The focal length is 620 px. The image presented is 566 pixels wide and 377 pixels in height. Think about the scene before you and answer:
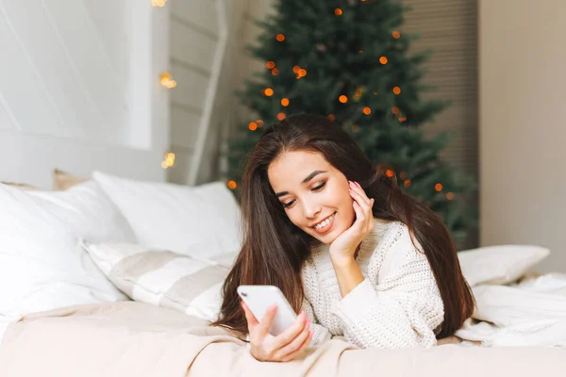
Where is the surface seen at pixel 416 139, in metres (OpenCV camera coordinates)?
(0.68, -0.25, 3.19)

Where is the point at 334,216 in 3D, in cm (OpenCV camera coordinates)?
(11, 6, 129)

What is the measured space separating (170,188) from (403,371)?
1.49 m

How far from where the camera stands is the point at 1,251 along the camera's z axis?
1.44 metres

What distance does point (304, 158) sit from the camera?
4.32ft

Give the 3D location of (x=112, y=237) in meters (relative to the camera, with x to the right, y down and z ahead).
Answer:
(-0.50, 0.14, 1.83)

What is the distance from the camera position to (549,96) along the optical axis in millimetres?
3574

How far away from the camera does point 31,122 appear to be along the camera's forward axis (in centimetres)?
204

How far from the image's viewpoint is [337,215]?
4.24 ft

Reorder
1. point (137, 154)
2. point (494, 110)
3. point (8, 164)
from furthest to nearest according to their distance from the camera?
point (494, 110) → point (137, 154) → point (8, 164)

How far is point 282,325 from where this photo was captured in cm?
103

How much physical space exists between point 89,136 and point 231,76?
1.85 meters

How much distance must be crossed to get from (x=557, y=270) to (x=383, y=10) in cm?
173

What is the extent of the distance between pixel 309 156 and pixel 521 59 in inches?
115

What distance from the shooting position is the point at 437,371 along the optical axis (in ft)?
3.29

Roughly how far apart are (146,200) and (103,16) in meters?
0.85

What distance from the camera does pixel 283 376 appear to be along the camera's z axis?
103 cm

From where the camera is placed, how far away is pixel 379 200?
147cm

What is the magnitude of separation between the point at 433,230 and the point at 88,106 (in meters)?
1.54

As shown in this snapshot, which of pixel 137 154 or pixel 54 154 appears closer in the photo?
pixel 54 154

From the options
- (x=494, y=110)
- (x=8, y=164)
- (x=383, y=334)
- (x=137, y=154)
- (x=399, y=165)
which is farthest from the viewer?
(x=494, y=110)

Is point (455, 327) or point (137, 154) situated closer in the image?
point (455, 327)

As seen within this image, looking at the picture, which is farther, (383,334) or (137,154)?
(137,154)
